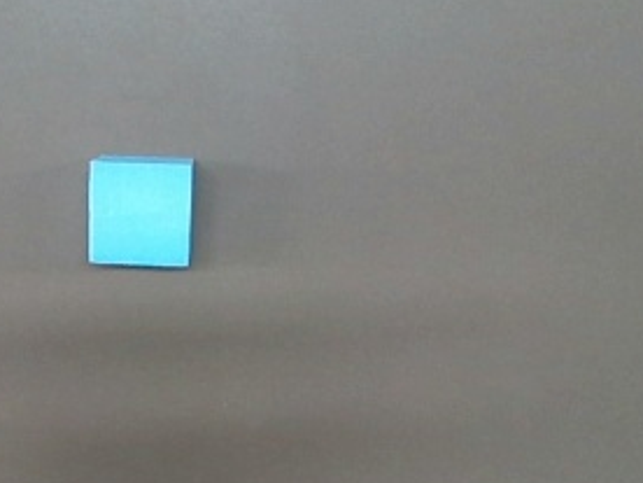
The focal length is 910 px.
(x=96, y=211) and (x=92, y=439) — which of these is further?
(x=92, y=439)

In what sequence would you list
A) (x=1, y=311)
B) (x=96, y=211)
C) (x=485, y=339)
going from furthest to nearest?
(x=485, y=339), (x=1, y=311), (x=96, y=211)

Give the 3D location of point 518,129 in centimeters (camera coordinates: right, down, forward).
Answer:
(12.4, -7.1, 60.6)

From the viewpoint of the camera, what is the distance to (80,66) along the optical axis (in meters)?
0.57

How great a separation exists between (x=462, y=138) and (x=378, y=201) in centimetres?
6.6

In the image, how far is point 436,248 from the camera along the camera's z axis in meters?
0.61

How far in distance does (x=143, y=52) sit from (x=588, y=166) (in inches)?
11.63

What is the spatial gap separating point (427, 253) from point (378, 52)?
5.24 inches

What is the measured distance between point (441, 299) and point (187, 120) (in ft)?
0.68

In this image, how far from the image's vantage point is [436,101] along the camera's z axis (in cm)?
59.6

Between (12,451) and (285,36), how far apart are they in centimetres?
33.4

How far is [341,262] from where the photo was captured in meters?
0.61

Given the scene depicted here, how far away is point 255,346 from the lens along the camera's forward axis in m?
0.61

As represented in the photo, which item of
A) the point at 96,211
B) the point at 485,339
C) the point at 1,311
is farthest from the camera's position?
the point at 485,339

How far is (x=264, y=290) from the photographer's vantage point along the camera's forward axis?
0.60 m

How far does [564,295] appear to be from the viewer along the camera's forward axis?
2.056ft

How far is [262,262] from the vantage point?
0.60 meters

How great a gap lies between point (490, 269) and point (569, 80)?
0.13 meters

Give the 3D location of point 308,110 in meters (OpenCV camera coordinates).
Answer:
(-0.010, -0.083, 0.588)

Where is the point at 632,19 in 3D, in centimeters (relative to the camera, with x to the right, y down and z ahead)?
(19.1, -13.7, 60.3)

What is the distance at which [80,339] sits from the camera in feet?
1.94

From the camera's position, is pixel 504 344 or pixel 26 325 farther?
pixel 504 344

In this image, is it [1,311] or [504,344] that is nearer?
[1,311]
